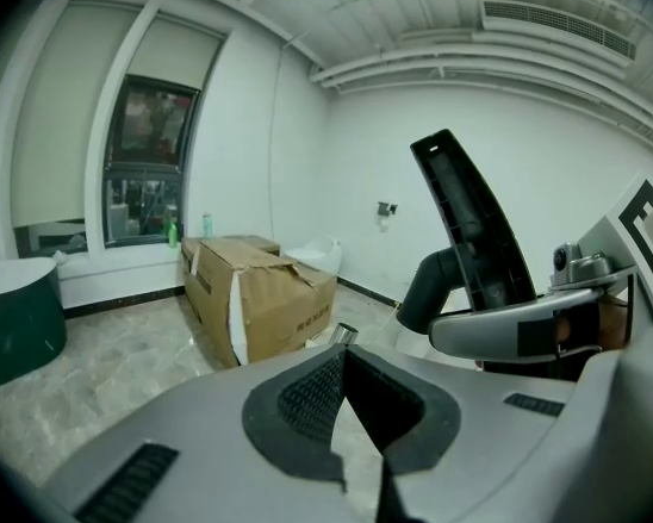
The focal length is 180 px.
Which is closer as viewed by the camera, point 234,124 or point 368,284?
point 234,124

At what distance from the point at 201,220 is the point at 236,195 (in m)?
0.40

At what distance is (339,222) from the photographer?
2.15 metres

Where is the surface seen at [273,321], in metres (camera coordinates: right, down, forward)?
(-0.268, 0.299, 0.873)

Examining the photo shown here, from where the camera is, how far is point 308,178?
2135 millimetres

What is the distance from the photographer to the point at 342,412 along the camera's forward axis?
780 millimetres

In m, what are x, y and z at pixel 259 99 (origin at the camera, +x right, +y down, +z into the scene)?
(-0.702, -1.582, 1.359)

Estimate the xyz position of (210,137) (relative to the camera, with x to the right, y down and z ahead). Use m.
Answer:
(-1.016, -1.040, 1.221)

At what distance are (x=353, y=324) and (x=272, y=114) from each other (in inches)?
87.93

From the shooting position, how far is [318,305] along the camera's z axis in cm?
121.0

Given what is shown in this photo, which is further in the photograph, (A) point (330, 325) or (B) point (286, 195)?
(B) point (286, 195)

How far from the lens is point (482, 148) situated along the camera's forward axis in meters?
1.11

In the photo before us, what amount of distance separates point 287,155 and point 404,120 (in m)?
1.33

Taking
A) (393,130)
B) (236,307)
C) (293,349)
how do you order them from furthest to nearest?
(393,130) > (293,349) > (236,307)

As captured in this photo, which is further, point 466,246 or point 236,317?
point 236,317

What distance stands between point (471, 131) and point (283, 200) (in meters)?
2.10

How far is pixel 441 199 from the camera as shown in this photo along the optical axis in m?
0.13

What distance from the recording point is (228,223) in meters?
1.62

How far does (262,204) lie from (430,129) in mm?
1906

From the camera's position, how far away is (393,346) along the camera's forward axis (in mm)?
1335

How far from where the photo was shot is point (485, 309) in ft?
0.30

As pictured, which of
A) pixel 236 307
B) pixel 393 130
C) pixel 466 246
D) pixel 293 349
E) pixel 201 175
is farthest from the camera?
pixel 393 130

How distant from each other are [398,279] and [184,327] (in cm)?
197.6
